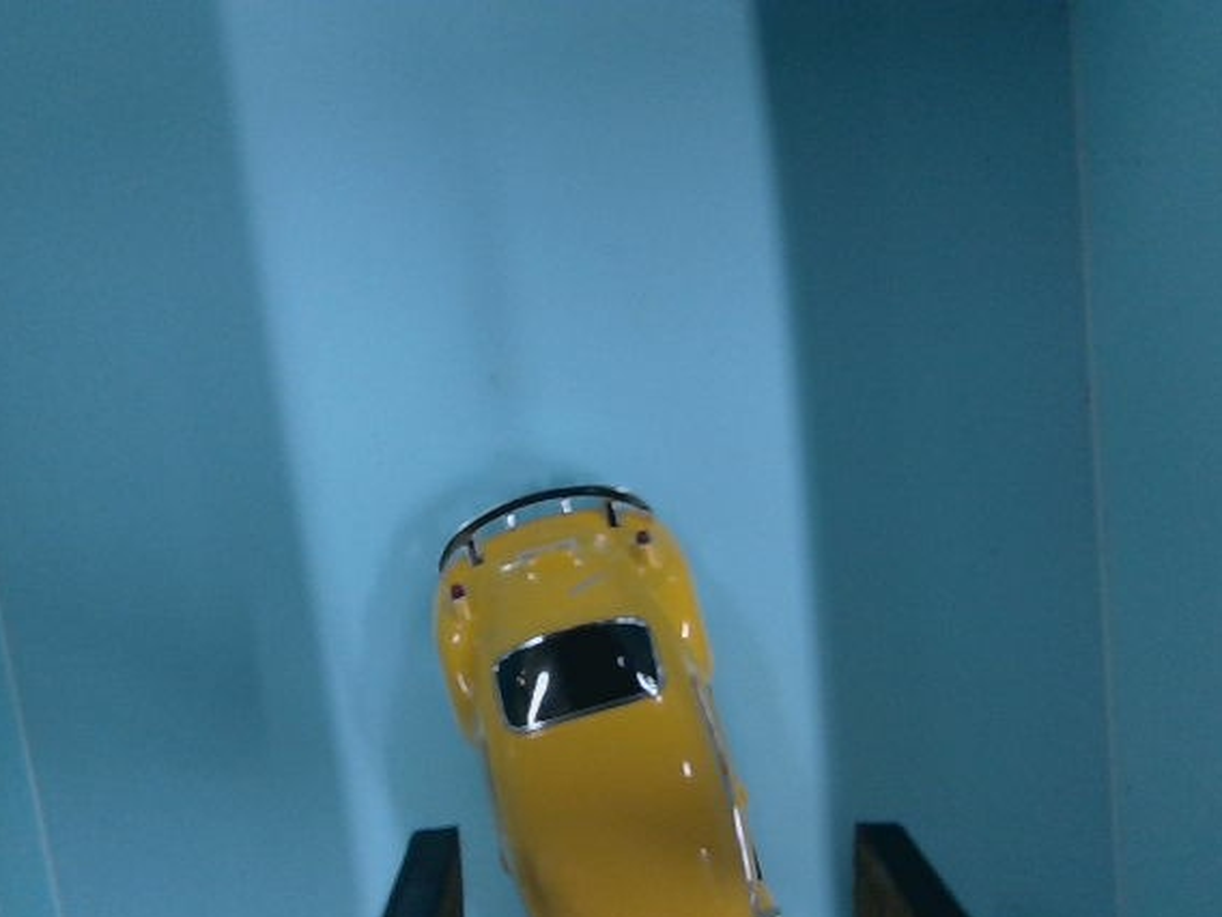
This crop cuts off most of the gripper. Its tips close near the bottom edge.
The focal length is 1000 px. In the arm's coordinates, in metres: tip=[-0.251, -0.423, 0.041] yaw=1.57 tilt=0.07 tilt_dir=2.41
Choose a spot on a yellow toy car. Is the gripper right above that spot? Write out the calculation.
Yellow toy car: at (573, 646)
Spot straight below the gripper: (652, 870)
Gap right in the picture ≈ -0.012 m
Gap up in the picture ≈ 0.036 m
Picture right, in the arm's axes = (cos(yaw), sin(yaw)) = (cos(1.57), sin(1.57)) = (0.001, 1.000)
Picture up, in the arm's axes = (-sin(yaw), cos(yaw)) = (-1.000, 0.001)
Move = gap right · picture right + gap up · picture up = -0.012 · (0.001, 1.000) + 0.036 · (-1.000, 0.001) = (-0.036, -0.012) m
Target = tip + move = (-0.251, -0.423) + (-0.036, -0.012) = (-0.287, -0.435) m
Length of the move = √((-0.036)² + (-0.012)²) = 0.038 m
Lined up (within 0.02 m)? 0.038 ≥ 0.02, so no
